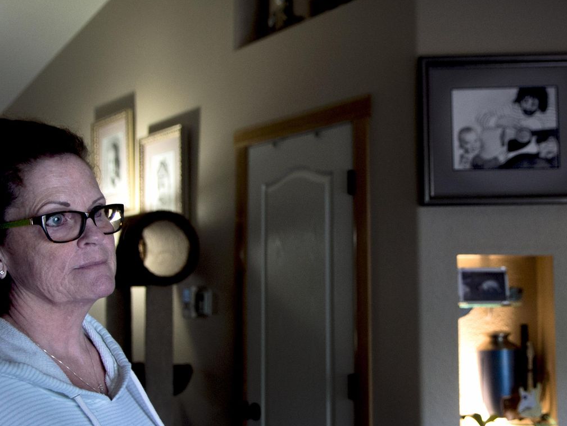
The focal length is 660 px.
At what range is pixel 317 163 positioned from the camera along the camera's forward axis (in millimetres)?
2915

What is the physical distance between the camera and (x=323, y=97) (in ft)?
9.51

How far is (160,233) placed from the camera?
3.07m

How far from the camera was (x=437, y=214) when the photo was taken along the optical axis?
2.48 metres

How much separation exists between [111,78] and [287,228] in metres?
2.24

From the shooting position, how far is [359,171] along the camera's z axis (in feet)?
8.88

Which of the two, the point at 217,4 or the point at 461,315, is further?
the point at 217,4

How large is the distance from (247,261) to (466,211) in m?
1.21

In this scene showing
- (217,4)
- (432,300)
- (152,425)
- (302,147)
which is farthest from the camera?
(217,4)

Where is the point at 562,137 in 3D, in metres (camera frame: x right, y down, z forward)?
(1.04, -0.28, 2.46)

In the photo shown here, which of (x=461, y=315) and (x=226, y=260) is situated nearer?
(x=461, y=315)

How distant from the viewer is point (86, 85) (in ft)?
16.5

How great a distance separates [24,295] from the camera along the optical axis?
1198mm

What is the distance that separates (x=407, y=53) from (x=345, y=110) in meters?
0.37

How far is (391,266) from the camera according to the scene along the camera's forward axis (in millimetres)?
2567

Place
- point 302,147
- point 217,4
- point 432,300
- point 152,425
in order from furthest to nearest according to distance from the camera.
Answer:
point 217,4 > point 302,147 > point 432,300 > point 152,425

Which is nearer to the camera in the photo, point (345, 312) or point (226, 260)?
point (345, 312)

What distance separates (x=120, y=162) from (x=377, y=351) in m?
2.55

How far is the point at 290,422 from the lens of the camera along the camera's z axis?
3.00 metres

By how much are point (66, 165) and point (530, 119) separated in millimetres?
1833

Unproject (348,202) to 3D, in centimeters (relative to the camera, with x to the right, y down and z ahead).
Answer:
(27, -4, 277)

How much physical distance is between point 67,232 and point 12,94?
5046 millimetres

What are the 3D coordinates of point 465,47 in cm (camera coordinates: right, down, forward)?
(68, -62, 247)
